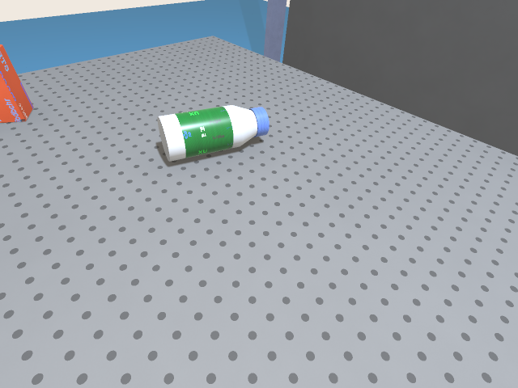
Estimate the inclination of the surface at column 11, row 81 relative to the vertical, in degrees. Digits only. 0
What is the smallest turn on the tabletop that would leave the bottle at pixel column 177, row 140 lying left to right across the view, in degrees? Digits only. 26
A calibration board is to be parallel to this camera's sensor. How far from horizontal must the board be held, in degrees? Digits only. 47
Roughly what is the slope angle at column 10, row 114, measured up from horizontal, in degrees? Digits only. 90
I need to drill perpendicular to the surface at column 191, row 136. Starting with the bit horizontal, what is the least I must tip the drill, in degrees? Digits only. 28
